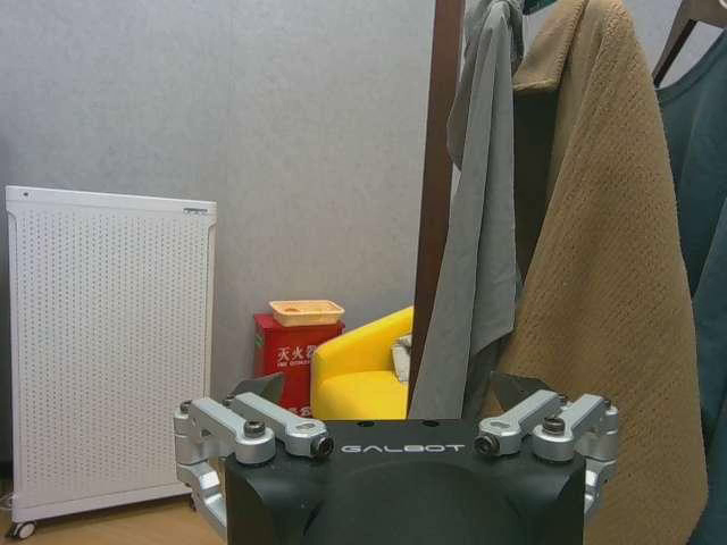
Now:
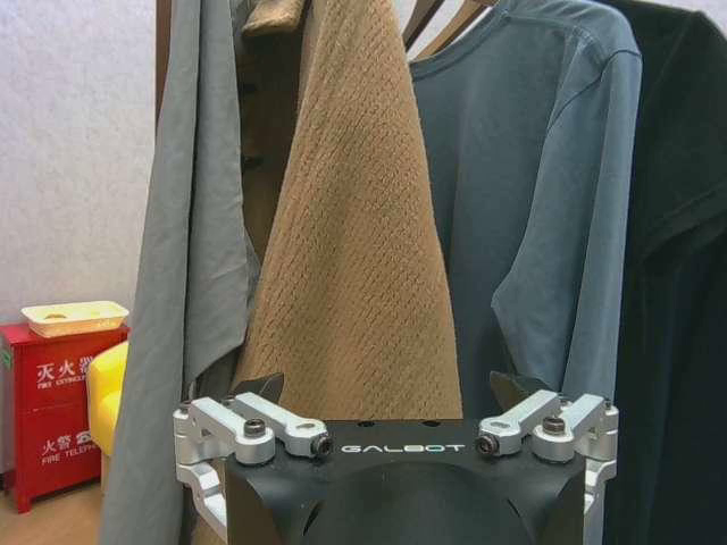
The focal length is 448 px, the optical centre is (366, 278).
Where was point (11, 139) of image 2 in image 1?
[271, 170]
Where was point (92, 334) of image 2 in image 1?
[316, 326]
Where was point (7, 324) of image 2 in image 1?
[259, 313]
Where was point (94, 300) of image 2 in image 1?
[317, 298]
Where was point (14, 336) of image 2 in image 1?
[264, 323]
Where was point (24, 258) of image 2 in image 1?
[272, 262]
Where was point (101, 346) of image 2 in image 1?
[322, 337]
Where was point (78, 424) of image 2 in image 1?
[303, 399]
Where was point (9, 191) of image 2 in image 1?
[266, 210]
